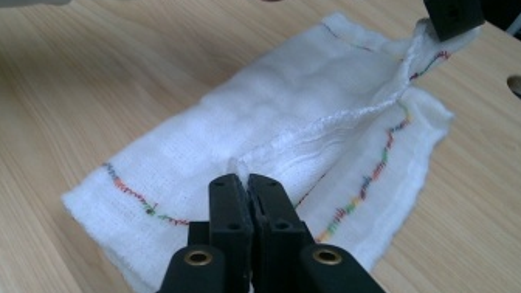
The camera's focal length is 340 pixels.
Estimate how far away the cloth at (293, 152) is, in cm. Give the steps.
Actual size ~ 15.7 cm
Endpoints: (239, 71), (369, 267)
Apparent size = sqrt((369 - 239)**2 + (267 - 71)**2) = 235 px
Depth = focal length * actual size / apparent size = 340 * 15.7 / 235 = 22.7 cm
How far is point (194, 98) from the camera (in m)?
0.235
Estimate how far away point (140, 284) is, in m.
0.156
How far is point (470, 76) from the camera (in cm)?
30.9
